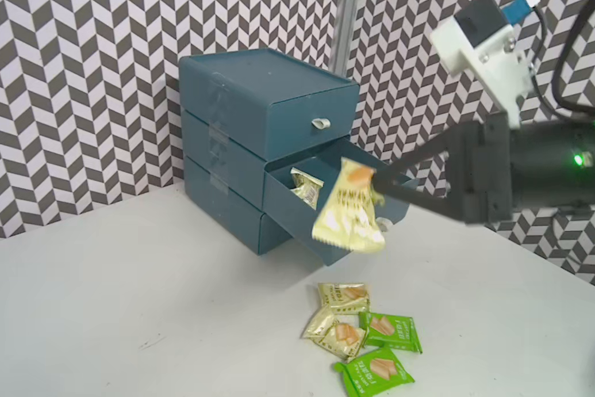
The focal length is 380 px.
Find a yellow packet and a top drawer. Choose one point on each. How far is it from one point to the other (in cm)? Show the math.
Yellow packet: pixel (346, 298), depth ≈ 52.7 cm
Top drawer: pixel (280, 106), depth ≈ 49.8 cm
Offset in the image plane ≈ 25.3 cm
Depth offset = 52.7 - 49.8 = 2.9 cm
Distance = √(offset in the image plane² + depth offset²) = √(25.3² + 2.9²) = 25.5 cm
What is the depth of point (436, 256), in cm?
63.4
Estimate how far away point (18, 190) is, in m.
0.569
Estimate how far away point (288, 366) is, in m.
0.449
